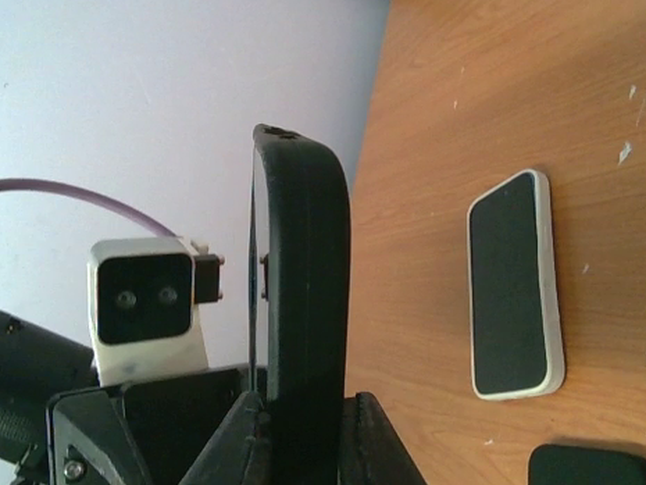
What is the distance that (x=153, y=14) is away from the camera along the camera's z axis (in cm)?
71.3

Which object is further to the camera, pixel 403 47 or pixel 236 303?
pixel 236 303

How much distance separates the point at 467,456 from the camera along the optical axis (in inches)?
15.18

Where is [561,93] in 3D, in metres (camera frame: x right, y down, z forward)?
(0.167, -0.104, 0.383)

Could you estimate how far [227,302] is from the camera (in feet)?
2.41

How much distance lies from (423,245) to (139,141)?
407 millimetres

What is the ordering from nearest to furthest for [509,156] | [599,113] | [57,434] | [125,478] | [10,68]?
[125,478]
[57,434]
[599,113]
[509,156]
[10,68]

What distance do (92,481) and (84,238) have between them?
53.3 cm

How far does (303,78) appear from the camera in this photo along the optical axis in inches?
30.85

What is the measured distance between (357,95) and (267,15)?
0.17m

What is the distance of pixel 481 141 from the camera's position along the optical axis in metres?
0.46

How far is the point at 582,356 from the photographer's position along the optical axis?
0.32m

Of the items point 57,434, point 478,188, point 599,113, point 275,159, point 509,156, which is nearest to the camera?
point 275,159

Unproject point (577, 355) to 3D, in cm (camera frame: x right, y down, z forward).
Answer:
(14.6, 6.5, 31.9)

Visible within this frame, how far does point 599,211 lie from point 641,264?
1.78 inches

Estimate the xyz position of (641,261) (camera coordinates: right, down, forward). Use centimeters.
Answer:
(16.9, 1.0, 29.4)

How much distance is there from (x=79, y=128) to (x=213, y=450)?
0.70m

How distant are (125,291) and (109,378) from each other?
0.127 feet

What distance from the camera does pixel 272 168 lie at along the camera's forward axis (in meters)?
0.08

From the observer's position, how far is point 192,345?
0.25 meters

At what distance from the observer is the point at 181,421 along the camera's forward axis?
0.744ft

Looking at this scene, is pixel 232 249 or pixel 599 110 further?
pixel 232 249
